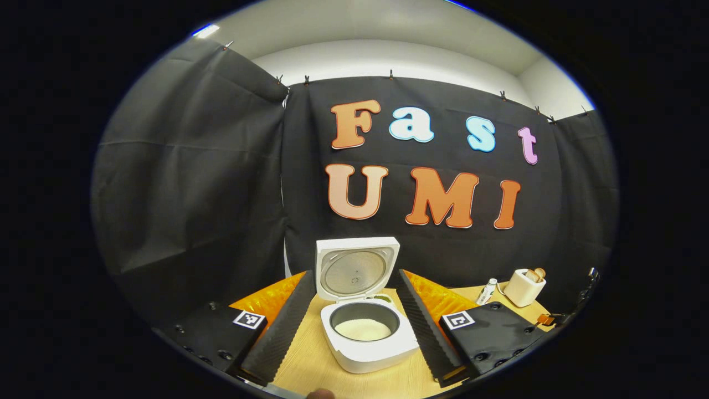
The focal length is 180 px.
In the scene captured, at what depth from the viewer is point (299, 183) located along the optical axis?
94.2 centimetres

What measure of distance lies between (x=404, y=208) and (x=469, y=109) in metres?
0.730

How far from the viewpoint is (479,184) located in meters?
0.714

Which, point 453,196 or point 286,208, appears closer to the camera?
point 453,196

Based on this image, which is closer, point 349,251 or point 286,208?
point 349,251

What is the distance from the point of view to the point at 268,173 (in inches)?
33.32

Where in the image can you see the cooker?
(367, 340)

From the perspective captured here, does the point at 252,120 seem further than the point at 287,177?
No

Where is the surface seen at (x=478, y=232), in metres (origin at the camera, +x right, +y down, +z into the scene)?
(0.619, 0.179, 0.726)

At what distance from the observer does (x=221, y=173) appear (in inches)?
21.84

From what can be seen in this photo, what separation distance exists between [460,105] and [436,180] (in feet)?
1.723

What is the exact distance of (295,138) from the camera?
3.002 ft

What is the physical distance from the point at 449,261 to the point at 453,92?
3.444 ft

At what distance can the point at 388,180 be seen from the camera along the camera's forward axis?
0.823 metres

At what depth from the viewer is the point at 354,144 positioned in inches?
33.44

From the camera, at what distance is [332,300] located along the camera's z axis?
0.432m

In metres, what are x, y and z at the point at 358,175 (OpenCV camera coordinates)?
(0.014, -0.139, 0.854)

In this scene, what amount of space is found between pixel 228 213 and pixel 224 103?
0.546m
